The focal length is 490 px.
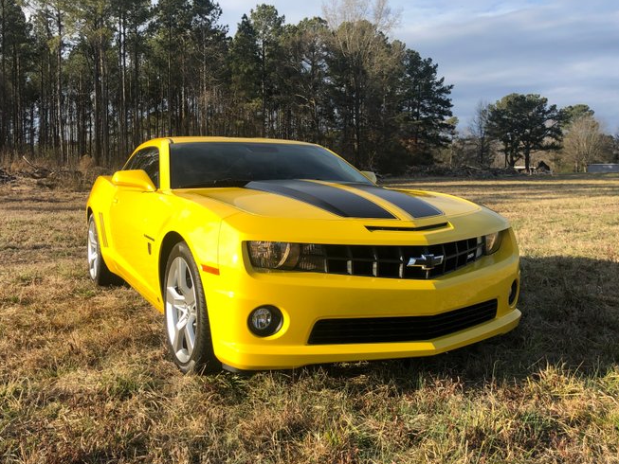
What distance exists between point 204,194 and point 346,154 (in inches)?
1536

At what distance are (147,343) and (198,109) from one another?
3956 cm

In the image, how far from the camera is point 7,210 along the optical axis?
11.8m

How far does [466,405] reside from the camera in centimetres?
224

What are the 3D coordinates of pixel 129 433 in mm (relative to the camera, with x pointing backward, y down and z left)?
(-2043, 842, 754)

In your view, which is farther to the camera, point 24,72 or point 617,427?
point 24,72

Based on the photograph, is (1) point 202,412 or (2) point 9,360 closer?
(1) point 202,412

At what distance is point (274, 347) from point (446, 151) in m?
74.6

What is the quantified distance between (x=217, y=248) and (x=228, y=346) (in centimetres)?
45

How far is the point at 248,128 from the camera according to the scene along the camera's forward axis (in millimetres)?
40644

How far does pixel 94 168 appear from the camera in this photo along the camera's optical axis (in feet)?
70.3

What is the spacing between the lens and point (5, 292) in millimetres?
4276

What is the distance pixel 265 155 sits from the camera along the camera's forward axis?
3755mm

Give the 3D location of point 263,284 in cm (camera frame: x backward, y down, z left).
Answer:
(-217, 23, 21)

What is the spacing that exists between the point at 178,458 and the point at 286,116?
4266 centimetres

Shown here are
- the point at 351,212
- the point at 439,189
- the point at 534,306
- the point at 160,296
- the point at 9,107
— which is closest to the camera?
the point at 351,212

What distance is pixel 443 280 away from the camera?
2.38 m

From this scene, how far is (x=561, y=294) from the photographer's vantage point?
3956 millimetres

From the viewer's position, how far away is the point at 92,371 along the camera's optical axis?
2656 millimetres

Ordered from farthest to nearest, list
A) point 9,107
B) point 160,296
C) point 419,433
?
point 9,107, point 160,296, point 419,433

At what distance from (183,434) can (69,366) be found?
1.08 m

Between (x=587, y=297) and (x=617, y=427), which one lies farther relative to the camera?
(x=587, y=297)

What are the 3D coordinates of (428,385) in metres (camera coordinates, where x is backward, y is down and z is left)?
(-2.46, 0.78, -0.60)
